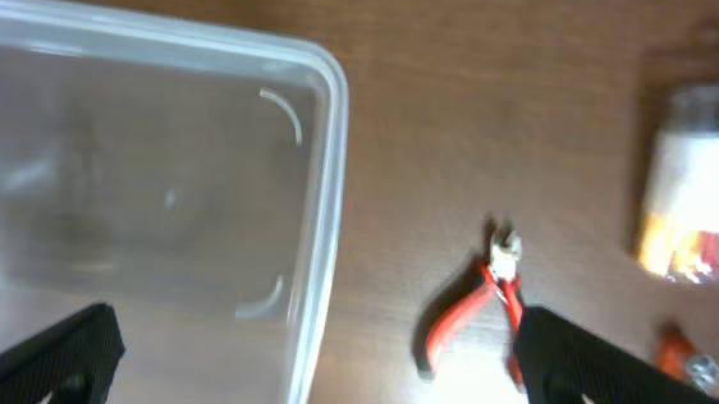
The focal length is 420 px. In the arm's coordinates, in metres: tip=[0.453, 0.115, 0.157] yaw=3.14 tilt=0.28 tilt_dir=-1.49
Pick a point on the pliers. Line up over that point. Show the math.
Pliers: pixel (498, 281)
Going straight down, the gripper lands at: (318, 235)
Gap right in the picture ~ 0.111 m
Gap up in the picture ~ -0.059 m
Picture right, in the arm's axes = (cos(yaw), sin(yaw)) = (cos(3.14), sin(3.14)) = (-1.000, 0.002)
Picture up, in the arm's axes = (-sin(yaw), cos(yaw)) = (-0.002, -1.000)
Move = gap right * picture right + gap up * picture up = 0.111 * (-1.000, 0.002) + (-0.059) * (-0.002, -1.000) = (-0.111, 0.059) m
New position = tip + move = (0.453, 0.115) + (-0.111, 0.059) = (0.342, 0.174) m
Length of the move = sqrt((-0.111)**2 + 0.059**2) = 0.126 m
Lined up before moving (within 0.02 m)? 0.126 >= 0.02, so no
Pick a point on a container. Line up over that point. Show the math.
Container: pixel (128, 134)
Going straight down, the gripper lands at: (318, 235)
Gap right in the picture ~ -0.122 m
Gap up in the picture ~ 0.033 m
Picture right, in the arm's axes = (cos(yaw), sin(yaw)) = (cos(3.14), sin(3.14)) = (-1.000, 0.002)
Picture up, in the arm's axes = (-sin(yaw), cos(yaw)) = (-0.002, -1.000)
Move = gap right * picture right + gap up * picture up = -0.122 * (-1.000, 0.002) + 0.033 * (-0.002, -1.000) = (0.122, -0.033) m
New position = tip + move = (0.453, 0.115) + (0.122, -0.033) = (0.575, 0.082) m
Length of the move = sqrt(0.122**2 + (-0.033)**2) = 0.126 m
Lined up before moving (within 0.02 m)? 0.126 >= 0.02, so no
